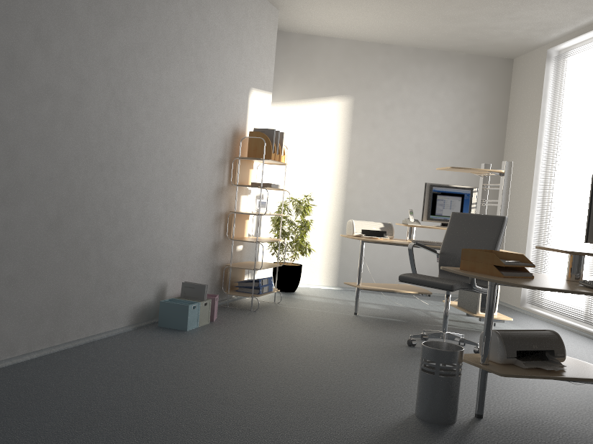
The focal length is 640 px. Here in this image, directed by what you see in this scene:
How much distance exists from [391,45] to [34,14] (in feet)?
16.6

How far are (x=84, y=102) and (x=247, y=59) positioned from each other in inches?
96.8

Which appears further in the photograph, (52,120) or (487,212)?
(487,212)

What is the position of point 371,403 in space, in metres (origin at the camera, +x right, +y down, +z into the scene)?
(0.40, 0.96, 3.34)

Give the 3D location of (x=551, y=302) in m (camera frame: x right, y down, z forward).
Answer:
(2.76, 0.87, 6.91)

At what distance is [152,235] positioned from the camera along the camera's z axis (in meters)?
4.77

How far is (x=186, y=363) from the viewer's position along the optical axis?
380cm

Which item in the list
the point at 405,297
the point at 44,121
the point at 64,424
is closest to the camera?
the point at 64,424

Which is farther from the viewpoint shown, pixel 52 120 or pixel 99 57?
pixel 99 57

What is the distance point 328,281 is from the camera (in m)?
7.73

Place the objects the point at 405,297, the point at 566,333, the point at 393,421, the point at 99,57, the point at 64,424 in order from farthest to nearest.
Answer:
the point at 405,297 > the point at 566,333 > the point at 99,57 > the point at 393,421 > the point at 64,424

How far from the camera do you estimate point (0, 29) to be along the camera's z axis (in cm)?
325

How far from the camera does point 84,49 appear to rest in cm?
387

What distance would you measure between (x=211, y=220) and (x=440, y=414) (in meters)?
3.11

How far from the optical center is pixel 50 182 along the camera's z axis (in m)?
3.68

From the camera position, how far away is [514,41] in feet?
23.4

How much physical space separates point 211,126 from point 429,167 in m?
3.32

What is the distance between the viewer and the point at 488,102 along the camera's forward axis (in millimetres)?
7900

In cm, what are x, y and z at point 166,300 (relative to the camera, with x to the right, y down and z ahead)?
(-98, 60, 481)

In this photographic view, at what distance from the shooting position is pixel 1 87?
3286 mm

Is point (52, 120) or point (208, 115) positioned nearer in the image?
point (52, 120)

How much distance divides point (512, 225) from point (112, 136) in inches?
200

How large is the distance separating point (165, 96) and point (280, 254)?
10.7 feet
